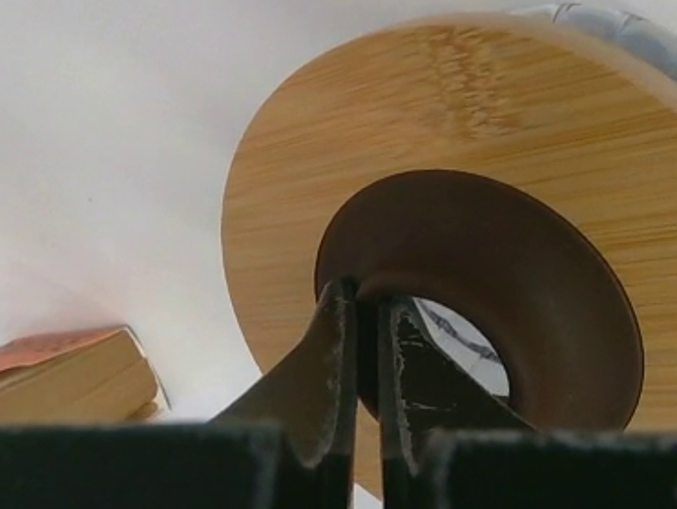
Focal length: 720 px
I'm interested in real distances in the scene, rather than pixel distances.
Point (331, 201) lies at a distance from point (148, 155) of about 20.4 cm.
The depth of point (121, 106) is 32.3 cm.
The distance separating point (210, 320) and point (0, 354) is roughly 14.3 cm.
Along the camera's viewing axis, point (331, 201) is 14.4 cm out.
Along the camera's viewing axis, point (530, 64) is 11.2 cm out.
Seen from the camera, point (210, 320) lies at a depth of 35.7 cm.
